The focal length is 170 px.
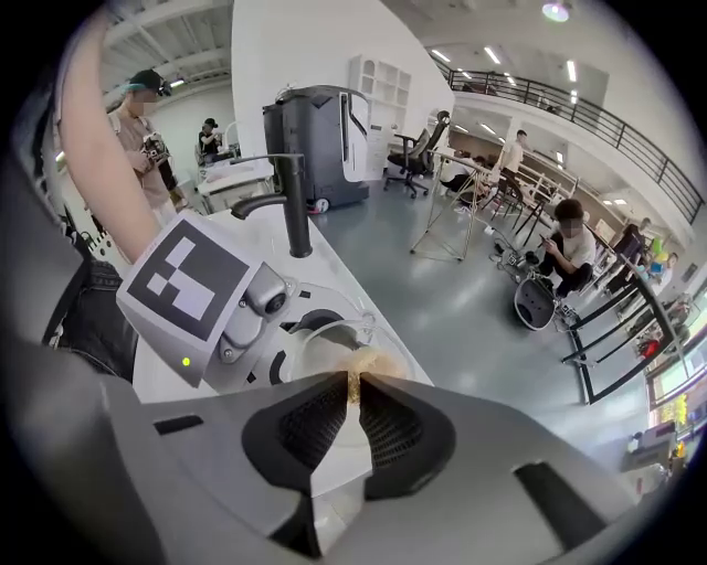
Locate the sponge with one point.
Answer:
[359,365]

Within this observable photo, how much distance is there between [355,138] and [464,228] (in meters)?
1.394

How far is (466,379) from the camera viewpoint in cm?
62.2

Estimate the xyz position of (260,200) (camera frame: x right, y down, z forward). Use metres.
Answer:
(-0.138, -0.125, 0.205)

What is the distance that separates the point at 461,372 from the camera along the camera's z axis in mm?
645

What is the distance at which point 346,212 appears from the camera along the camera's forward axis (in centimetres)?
152.9

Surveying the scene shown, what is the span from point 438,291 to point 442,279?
0.124 metres

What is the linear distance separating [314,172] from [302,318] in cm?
143.6

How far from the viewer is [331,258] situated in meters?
0.308

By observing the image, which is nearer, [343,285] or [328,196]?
[343,285]

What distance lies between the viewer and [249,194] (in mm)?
1056

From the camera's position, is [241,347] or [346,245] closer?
[241,347]

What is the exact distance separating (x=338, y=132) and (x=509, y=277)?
1822 millimetres

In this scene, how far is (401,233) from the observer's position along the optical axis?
1.351 metres

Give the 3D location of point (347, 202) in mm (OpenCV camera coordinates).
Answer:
(-82, -826, 1530)

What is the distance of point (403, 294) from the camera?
3.056ft

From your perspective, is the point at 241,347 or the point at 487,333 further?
the point at 487,333

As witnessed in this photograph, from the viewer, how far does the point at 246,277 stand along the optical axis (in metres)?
0.096
